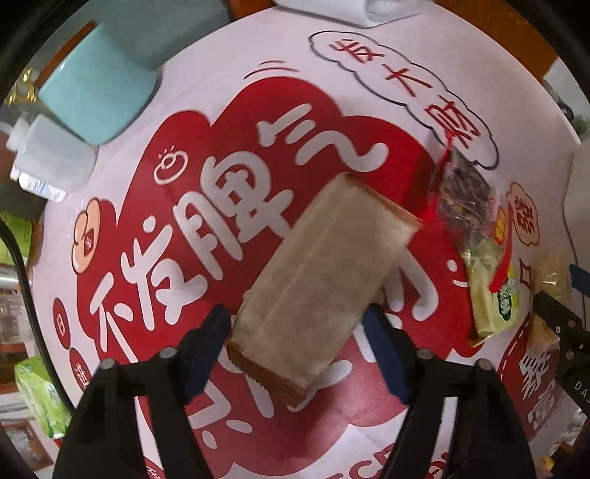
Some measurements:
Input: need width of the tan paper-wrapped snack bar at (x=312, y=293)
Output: 2.2 in
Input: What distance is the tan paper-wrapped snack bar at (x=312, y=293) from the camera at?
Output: 4.3 in
